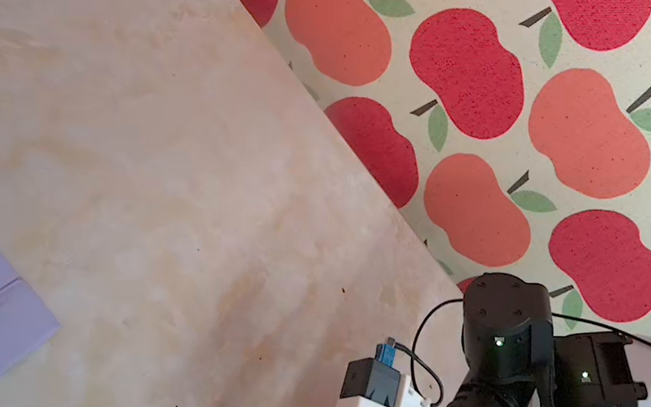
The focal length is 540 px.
distance from camera to the point at 408,205: 85 cm
the point at 595,65 depth value: 65 cm
estimated depth of the point at 611,65: 64 cm
the point at 243,401 depth value: 46 cm
nearest pick (the point at 463,227, the point at 153,278): the point at 153,278
depth at the point at 491,84: 72 cm
